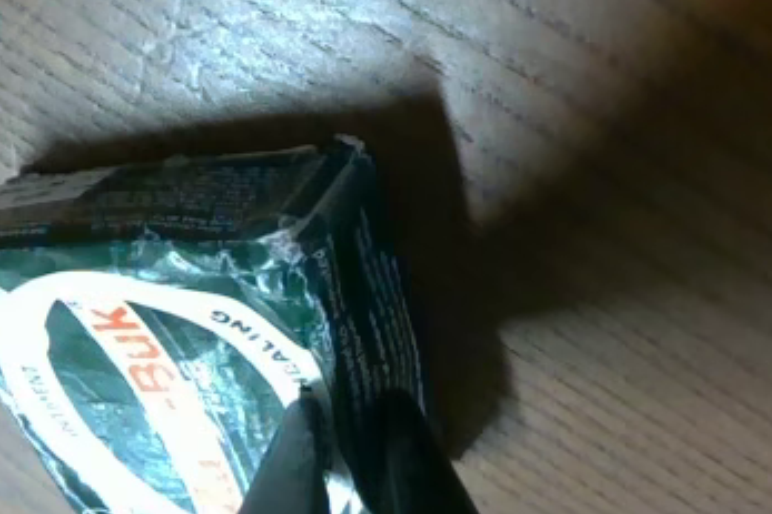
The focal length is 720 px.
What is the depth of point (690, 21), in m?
0.07
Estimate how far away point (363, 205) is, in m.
0.09
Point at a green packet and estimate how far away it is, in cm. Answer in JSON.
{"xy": [170, 290], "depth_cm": 8.3}
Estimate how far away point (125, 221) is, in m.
0.09
